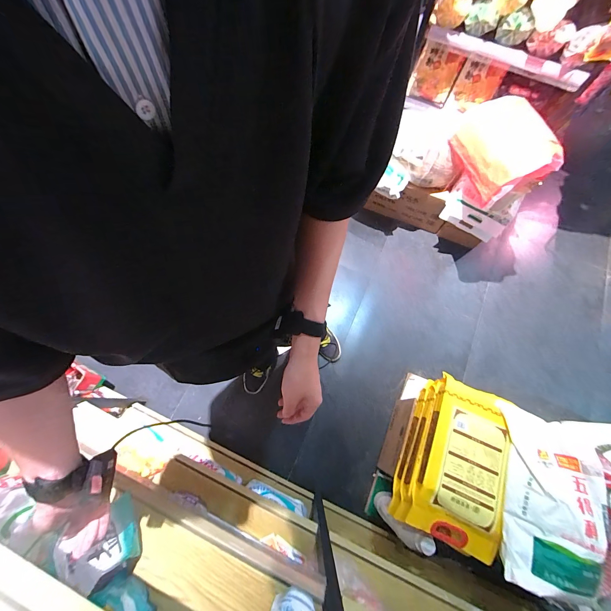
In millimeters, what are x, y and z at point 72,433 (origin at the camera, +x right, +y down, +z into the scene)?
(-320, 175, 388)

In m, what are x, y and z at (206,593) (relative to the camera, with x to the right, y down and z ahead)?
(-0.191, 0.554, 0.546)

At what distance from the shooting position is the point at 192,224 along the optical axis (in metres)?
0.25

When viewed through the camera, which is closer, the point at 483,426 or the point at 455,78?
the point at 483,426

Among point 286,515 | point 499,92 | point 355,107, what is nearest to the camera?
point 355,107

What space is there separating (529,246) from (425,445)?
1.38 meters

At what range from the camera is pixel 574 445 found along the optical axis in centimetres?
79.9

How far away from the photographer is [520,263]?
154.9 cm

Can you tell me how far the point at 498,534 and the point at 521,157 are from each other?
123.8 centimetres

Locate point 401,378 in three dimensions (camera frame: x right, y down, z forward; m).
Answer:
(0.472, 0.357, 1.390)

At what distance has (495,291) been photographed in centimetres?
147.6

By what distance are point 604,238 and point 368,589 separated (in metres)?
2.03

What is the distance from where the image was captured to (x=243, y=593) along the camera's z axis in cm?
54.5

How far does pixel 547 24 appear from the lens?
995mm

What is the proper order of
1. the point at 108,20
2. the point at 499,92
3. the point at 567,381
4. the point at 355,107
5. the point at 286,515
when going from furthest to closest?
the point at 567,381, the point at 499,92, the point at 286,515, the point at 355,107, the point at 108,20

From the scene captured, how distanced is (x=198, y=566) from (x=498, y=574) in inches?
48.04

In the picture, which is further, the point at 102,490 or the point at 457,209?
the point at 457,209

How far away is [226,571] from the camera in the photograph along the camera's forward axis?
55.8 cm

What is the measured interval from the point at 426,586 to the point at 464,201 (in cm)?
142.9

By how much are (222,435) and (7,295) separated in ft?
4.08

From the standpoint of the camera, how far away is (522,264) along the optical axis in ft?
5.09

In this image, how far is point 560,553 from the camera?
2.272 feet

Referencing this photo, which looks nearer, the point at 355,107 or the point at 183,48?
the point at 183,48
